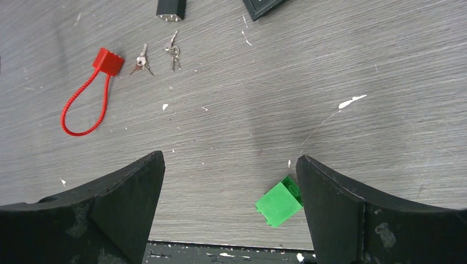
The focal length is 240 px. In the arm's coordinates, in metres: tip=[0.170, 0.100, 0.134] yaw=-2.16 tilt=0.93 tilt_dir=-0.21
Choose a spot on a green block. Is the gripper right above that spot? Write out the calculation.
Green block: pixel (279, 204)
Going straight down, the gripper lands at: (282, 143)
Error right in the picture ≈ 0.005 m
Error up in the picture ≈ -0.058 m
Picture right, in the arm's axes = (cos(yaw), sin(yaw)) = (cos(-2.16), sin(-2.16)) = (-0.556, -0.831)
Picture up, in the arm's axes = (-sin(yaw), cos(yaw)) = (0.831, -0.556)
Move = error right × picture right + error up × picture up = 0.005 × (-0.556, -0.831) + (-0.058) × (0.831, -0.556) = (-0.051, 0.028) m
Goal = tip + move = (0.170, 0.100) + (-0.051, 0.028) = (0.119, 0.128) m
Length of the move = √((-0.051)² + 0.028²) = 0.058 m
Lined up (within 0.02 m)? 0.058 ≥ 0.02, so no
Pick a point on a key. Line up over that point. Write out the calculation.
Key: pixel (169, 44)
Going straight down, the gripper lands at: (282, 143)
Error right in the picture ≈ -0.155 m
Error up in the picture ≈ 0.130 m
Picture right, in the arm's axes = (cos(yaw), sin(yaw)) = (cos(-2.16), sin(-2.16)) = (-0.556, -0.831)
Picture up, in the arm's axes = (-sin(yaw), cos(yaw)) = (0.831, -0.556)
Move = error right × picture right + error up × picture up = -0.155 × (-0.556, -0.831) + 0.130 × (0.831, -0.556) = (0.194, 0.057) m
Goal = tip + move = (0.170, 0.100) + (0.194, 0.057) = (0.364, 0.157) m
Length of the move = √(0.194² + 0.057²) = 0.202 m
Lined up to begin with (within 0.02 m)? 0.202 ≥ 0.02, so no
